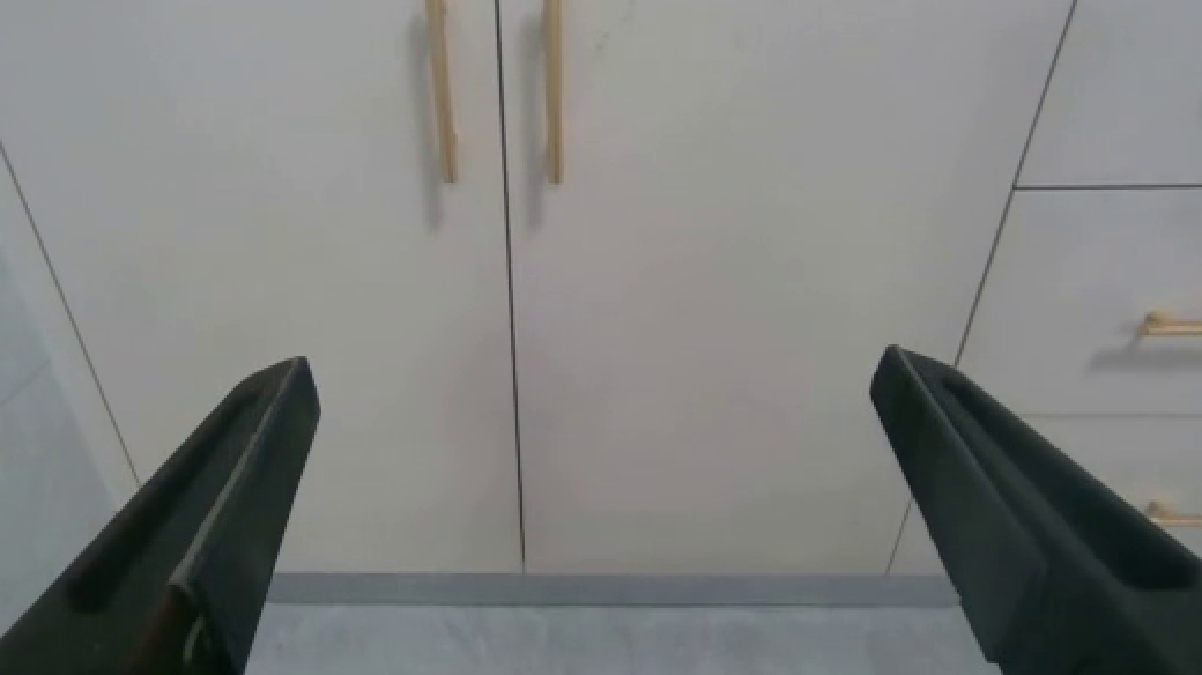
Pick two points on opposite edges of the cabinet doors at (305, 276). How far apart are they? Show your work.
True size: about 39.1 cm
Opposite edges: (62, 286), (505, 268)
Apparent size = sqrt((505 - 62)^2 + (286 - 268)^2) = 443 px
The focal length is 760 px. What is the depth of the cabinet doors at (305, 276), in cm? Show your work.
Distance = focal length * true size / apparent size = 760 * 39.1 / 443 = 67.1 cm
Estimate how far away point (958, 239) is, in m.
0.630
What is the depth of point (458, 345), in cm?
69.5
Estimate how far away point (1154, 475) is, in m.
0.792
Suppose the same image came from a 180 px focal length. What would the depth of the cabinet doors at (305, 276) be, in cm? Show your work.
Distance = focal length * true size / apparent size = 180 * 39.1 / 443 = 15.9 cm
